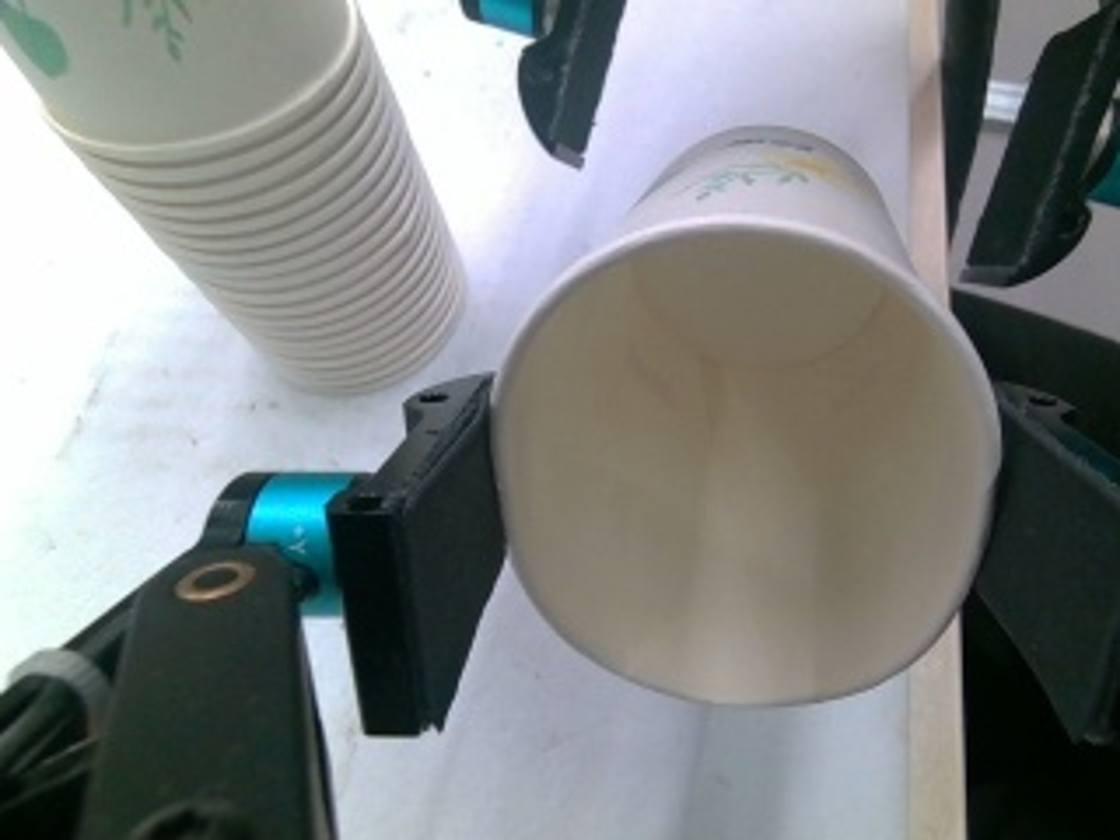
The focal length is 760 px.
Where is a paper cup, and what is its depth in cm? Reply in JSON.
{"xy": [747, 442], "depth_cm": 14.2}
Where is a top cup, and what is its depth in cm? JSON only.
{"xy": [152, 71], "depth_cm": 14.4}
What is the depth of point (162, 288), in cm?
26.7
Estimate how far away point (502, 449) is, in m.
0.095
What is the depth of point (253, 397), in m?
0.245
